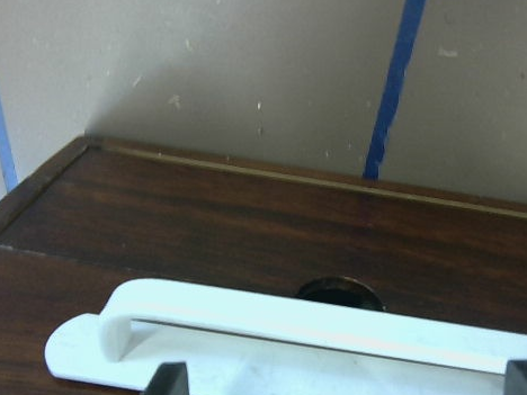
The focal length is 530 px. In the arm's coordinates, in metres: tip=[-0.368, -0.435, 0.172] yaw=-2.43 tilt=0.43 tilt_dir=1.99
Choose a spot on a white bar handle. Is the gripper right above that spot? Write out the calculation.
White bar handle: pixel (333, 331)
Going straight down, the gripper lands at: (350, 329)
Offset right in the image ~ -0.005 m
Offset up in the image ~ -0.001 m
Image right, in the arm's axes = (cos(yaw), sin(yaw)) = (cos(-2.43), sin(-2.43)) = (-0.757, -0.653)
Image up, in the arm's axes = (-sin(yaw), cos(yaw)) = (0.653, -0.757)
Move = offset right * image right + offset up * image up = -0.005 * (-0.757, -0.653) + (-0.001) * (0.653, -0.757) = (0.003, 0.004) m
Target = tip + move = (-0.368, -0.435) + (0.003, 0.004) = (-0.365, -0.431) m
Length of the move = sqrt(0.003**2 + 0.004**2) = 0.005 m
Lined up (within 0.02 m)? 0.005 < 0.02, so yes
